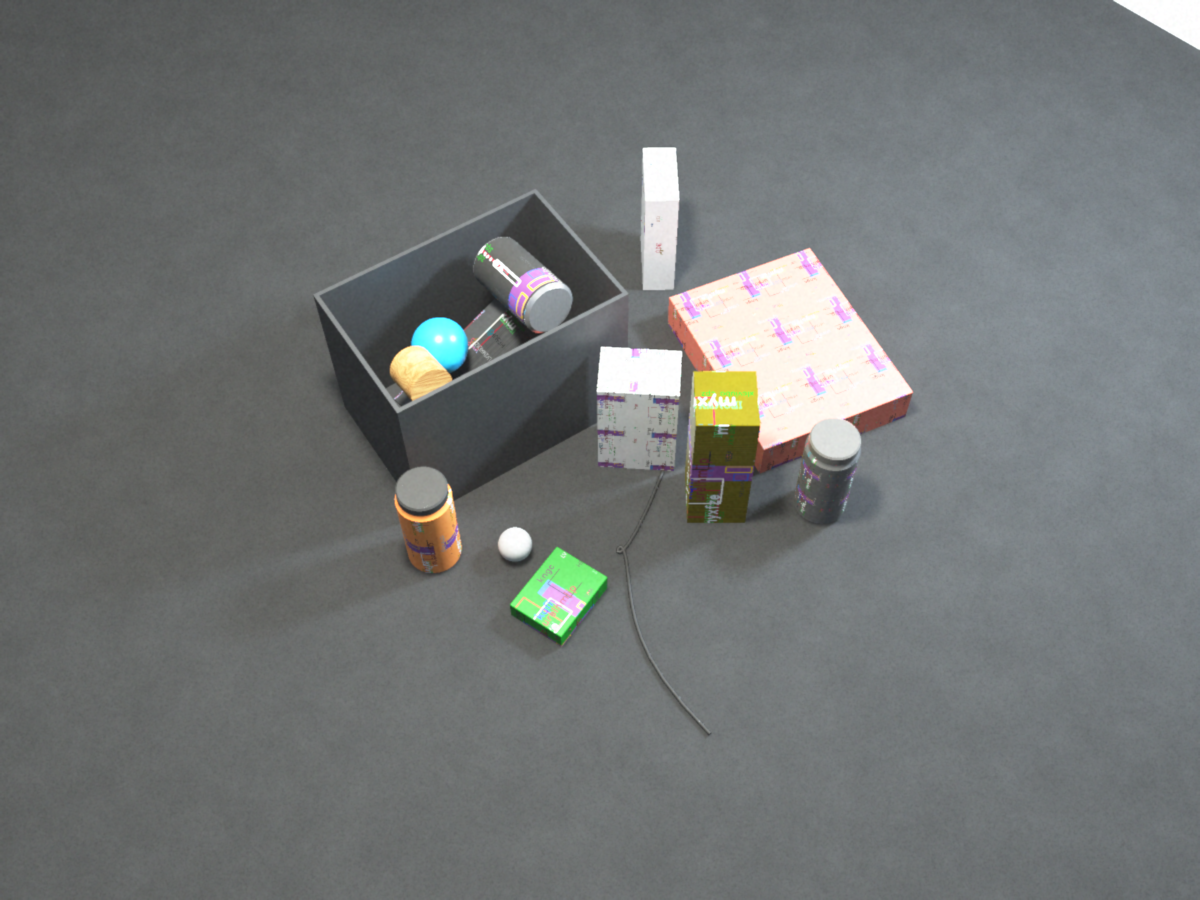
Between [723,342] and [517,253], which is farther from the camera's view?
[723,342]

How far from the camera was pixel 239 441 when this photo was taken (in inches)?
66.67

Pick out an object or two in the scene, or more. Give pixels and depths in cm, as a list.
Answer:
- cylinder [417, 372]: 150.0 cm

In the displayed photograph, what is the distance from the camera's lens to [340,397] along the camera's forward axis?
1.730 meters

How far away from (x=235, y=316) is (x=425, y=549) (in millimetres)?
494

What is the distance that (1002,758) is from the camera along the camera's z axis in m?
1.455

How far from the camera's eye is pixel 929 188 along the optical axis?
1929 millimetres

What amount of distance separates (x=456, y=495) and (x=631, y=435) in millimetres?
226

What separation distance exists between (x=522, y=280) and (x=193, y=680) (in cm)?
58.5

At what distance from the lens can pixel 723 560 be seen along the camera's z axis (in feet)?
5.227

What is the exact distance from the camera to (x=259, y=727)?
4.858ft

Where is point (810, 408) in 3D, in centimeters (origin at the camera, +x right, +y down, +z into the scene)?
(25.8, -5.1, 164.9)

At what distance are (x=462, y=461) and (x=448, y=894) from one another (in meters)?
0.489

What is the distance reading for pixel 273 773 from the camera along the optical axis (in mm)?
1451

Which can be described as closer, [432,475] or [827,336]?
[432,475]

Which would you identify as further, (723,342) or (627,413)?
(723,342)

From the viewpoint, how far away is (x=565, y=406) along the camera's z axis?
163.3 centimetres

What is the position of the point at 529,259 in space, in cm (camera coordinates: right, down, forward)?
(-8.2, -22.3, 157.4)
